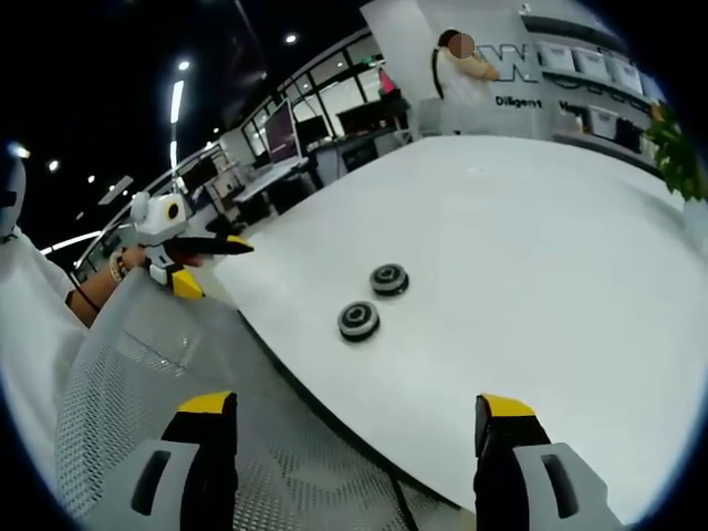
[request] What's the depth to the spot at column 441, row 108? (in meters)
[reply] 1.644 m
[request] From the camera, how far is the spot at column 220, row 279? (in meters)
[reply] 0.472 m
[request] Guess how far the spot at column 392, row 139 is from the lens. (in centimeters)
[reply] 218.8 cm
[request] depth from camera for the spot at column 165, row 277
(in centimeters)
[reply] 21.0 cm
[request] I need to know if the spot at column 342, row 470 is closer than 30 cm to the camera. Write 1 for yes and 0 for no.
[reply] 1
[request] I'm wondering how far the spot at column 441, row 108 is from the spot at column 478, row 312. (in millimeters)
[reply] 2290 mm
